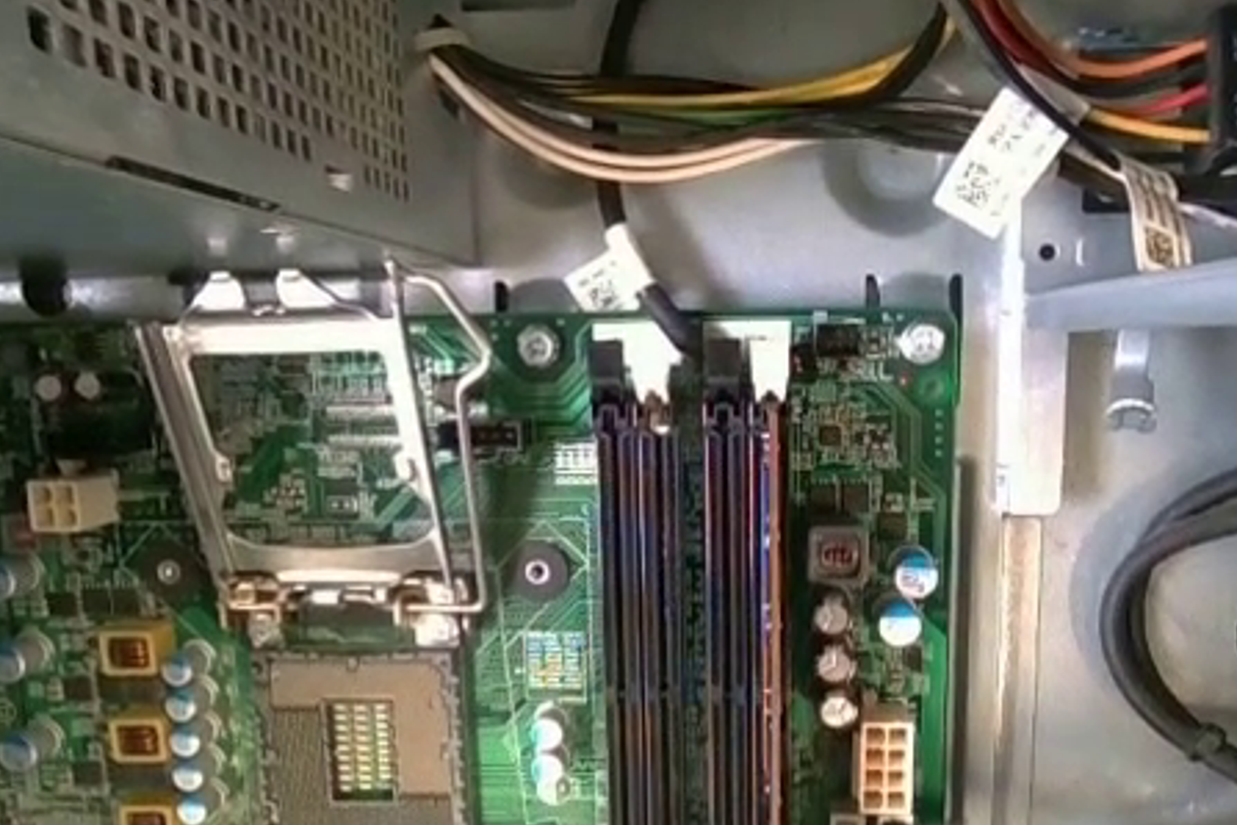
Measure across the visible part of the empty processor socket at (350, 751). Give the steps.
Real size ≈ 3.9 cm
Edge pixels: (270, 753), (461, 749)
Apparent size = √((461 - 270)² + (753 - 749)²) = 191 px
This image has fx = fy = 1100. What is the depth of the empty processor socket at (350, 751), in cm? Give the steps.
Depth = focal length × real size / apparent size = 1100 × 3.9 / 191 = 22.5 cm
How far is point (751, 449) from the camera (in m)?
0.202
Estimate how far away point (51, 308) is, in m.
0.219
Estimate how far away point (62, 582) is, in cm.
22.0
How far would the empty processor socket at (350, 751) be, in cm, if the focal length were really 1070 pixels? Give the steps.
Depth = focal length × real size / apparent size = 1070 × 3.9 / 191 = 21.8 cm
